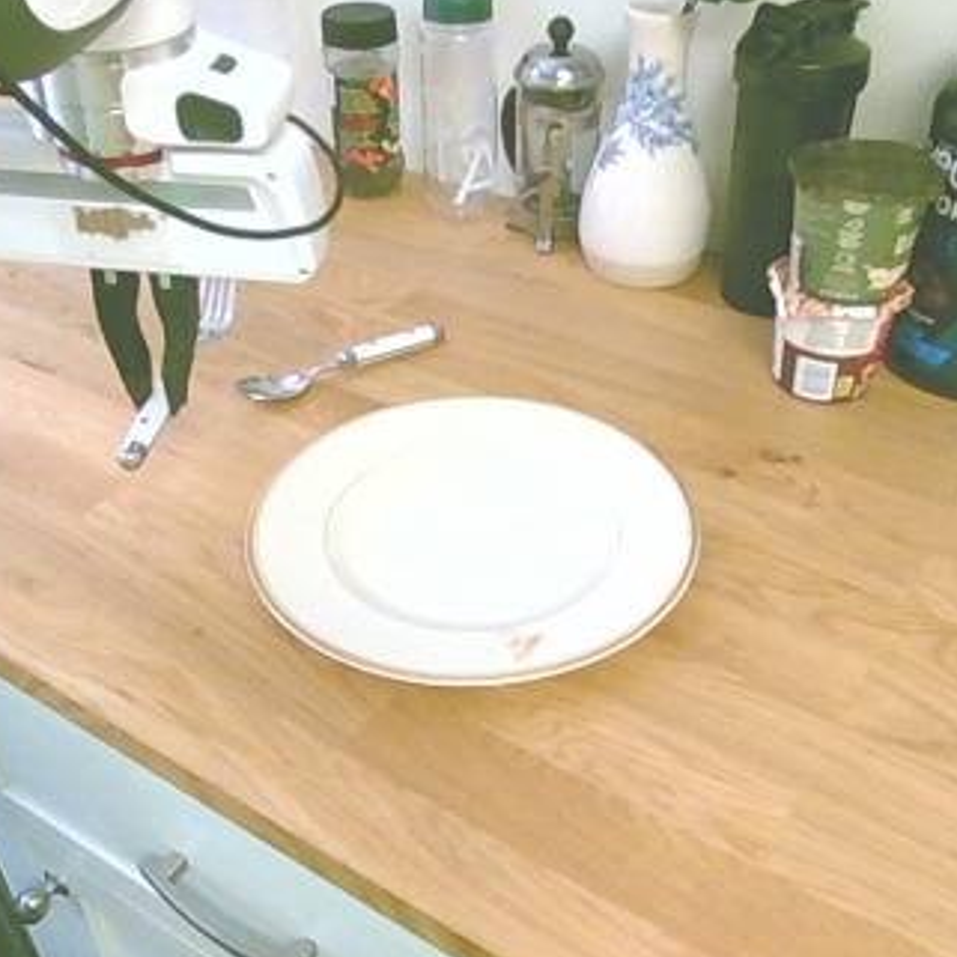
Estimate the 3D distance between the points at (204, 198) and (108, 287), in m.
0.085
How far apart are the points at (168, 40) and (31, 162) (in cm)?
10.2
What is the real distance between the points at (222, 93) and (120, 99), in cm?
4.6
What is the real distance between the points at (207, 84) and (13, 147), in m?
0.112
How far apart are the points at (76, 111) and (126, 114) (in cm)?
2.3
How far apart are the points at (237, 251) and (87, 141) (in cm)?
8.9
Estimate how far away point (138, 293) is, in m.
0.648
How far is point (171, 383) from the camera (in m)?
0.673
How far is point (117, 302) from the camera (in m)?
0.644
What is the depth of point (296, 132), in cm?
59.9
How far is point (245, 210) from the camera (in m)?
0.594
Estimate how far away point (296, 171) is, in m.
0.583
